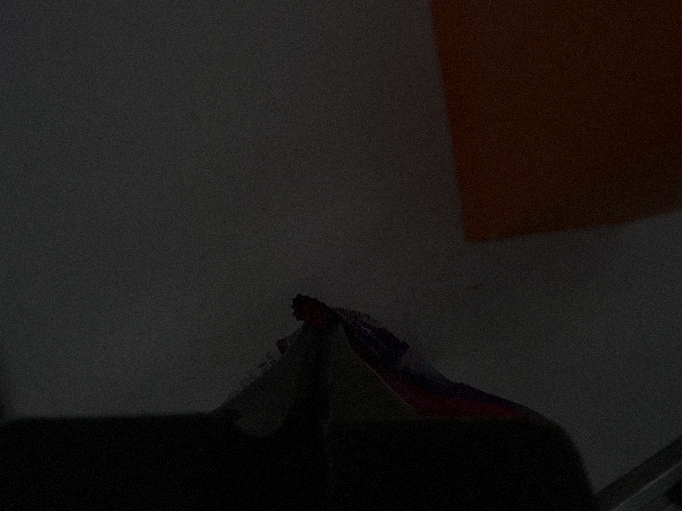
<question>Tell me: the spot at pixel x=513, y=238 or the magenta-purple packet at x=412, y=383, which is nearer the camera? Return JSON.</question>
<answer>{"result": "magenta-purple packet at x=412, y=383"}</answer>
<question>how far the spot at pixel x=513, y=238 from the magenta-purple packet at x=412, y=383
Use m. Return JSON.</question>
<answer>{"result_m": 0.160}</answer>
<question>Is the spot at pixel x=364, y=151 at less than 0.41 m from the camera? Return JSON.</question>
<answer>{"result": true}</answer>
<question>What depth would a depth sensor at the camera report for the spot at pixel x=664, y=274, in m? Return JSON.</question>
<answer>{"result_m": 0.263}</answer>
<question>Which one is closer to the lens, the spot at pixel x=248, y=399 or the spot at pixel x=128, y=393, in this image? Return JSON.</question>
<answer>{"result": "spot at pixel x=248, y=399"}</answer>
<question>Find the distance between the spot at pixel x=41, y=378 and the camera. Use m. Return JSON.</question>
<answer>{"result_m": 0.247}</answer>
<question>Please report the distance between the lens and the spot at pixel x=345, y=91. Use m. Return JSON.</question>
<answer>{"result_m": 0.265}</answer>
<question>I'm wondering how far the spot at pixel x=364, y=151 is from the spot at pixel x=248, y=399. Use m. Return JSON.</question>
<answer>{"result_m": 0.207}</answer>
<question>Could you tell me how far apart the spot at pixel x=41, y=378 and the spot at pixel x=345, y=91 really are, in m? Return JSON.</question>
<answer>{"result_m": 0.256}</answer>
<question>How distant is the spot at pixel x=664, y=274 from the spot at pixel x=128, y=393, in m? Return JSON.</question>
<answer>{"result_m": 0.344}</answer>
